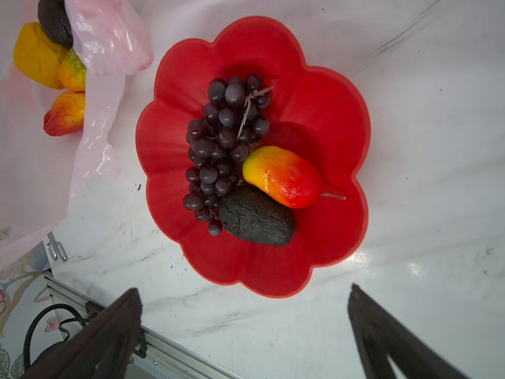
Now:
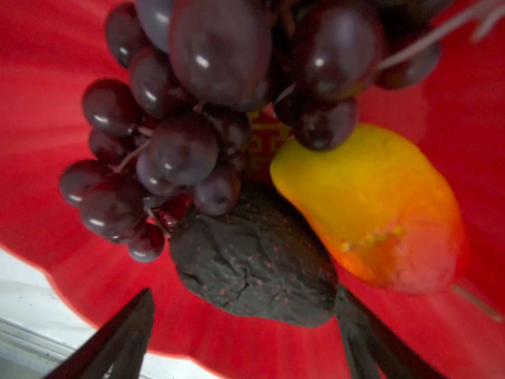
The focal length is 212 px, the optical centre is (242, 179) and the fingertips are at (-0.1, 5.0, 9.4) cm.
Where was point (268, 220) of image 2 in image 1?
[243, 194]
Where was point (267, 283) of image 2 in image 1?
[245, 217]
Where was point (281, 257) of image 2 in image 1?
[246, 205]
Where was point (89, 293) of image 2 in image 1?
[194, 253]
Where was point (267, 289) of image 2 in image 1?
[246, 219]
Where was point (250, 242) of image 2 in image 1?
[236, 202]
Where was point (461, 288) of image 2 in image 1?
[326, 192]
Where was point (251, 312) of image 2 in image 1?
[245, 233]
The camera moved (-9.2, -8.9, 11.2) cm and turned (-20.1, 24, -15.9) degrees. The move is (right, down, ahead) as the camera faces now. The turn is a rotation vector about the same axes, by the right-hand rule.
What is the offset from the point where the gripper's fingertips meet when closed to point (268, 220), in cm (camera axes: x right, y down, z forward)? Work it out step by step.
In image 1: (243, 194)
Lens distortion: small
With the camera's turn undone = (243, 194) rotated by (20.1, -24, 15.9) degrees = (154, 101)
Parallax in y = 101 - 220 = -119 px
Pixels from centre = 101 - 179 = -78 px
Depth = (focal length * move down - pixels from centre * move ahead) / parallax = (212 * (-8.9) - (-78) * 11.2) / (-119) = (-1886.8 - (-873.6)) / (-119) = -1013.2 / (-119) = 8.5 cm
Right of the camera ≈ 1.0 cm
Down from the camera ≈ 1.5 cm
Offset = (right, down, depth) - fingertips = (1.0, 1.5, 8.5) - (-0.1, 5.0, 9.4) = (1.1, -3.5, -0.9) cm
If I closed now, would that point be between the fingertips? no
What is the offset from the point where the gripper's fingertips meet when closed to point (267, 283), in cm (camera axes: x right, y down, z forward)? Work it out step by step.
In image 1: (245, 217)
Lens distortion: small
With the camera's turn undone = (245, 217) rotated by (20.1, -24, 15.9) degrees = (150, 128)
Parallax in y = 128 - 283 = -155 px
Pixels from centre = 128 - 179 = -51 px
Depth = (focal length * move down - pixels from centre * move ahead) / parallax = (212 * (-8.9) - (-51) * 11.2) / (-155) = (-1886.8 - (-571.2)) / (-155) = -1315.6 / (-155) = 8.5 cm
Right of the camera ≈ 1.0 cm
Down from the camera ≈ 3.9 cm
Offset = (right, down, depth) - fingertips = (1.0, 3.9, 8.5) - (-0.1, 5.0, 9.4) = (1.1, -1.1, -0.9) cm
If I closed now, would that point be between the fingertips? maybe
